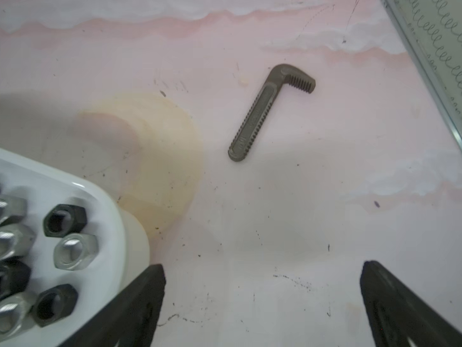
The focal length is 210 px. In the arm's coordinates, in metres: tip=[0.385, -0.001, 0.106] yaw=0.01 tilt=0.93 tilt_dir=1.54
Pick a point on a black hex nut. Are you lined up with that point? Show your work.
Black hex nut: pixel (56, 301)
Going straight down, the gripper lands at: (255, 272)
Gap right in the picture ≈ -0.142 m
Gap up in the picture ≈ -0.020 m
Picture right, in the arm's axes = (cos(yaw), sin(yaw)) = (cos(0.01), sin(0.01)) = (1.000, 0.010)
Picture up, in the arm's axes = (-sin(yaw), cos(yaw)) = (-0.010, 1.000)
Move = gap right × picture right + gap up × picture up = -0.142 × (1.000, 0.010) + (-0.020) × (-0.010, 1.000) = (-0.142, -0.021) m
Goal = tip + move = (0.385, -0.001) + (-0.142, -0.021) = (0.243, -0.022) m
Distance to move = √((-0.142)² + (-0.021)²) = 0.144 m
Lined up (within 0.02 m)? 0.144 ≥ 0.02, so no
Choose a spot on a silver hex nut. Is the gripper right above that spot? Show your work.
Silver hex nut: pixel (11, 210)
Going straight down, the gripper lands at: (255, 272)
Gap right in the picture ≈ -0.198 m
Gap up in the picture ≈ 0.039 m
Picture right, in the arm's axes = (cos(yaw), sin(yaw)) = (cos(0.01), sin(0.01)) = (1.000, 0.010)
Picture up, in the arm's axes = (-sin(yaw), cos(yaw)) = (-0.010, 1.000)
Move = gap right × picture right + gap up × picture up = -0.198 × (1.000, 0.010) + 0.039 × (-0.010, 1.000) = (-0.198, 0.037) m
Goal = tip + move = (0.385, -0.001) + (-0.198, 0.037) = (0.187, 0.036) m
Distance to move = √((-0.198)² + 0.037²) = 0.201 m
Lined up (within 0.02 m)? 0.201 ≥ 0.02, so no
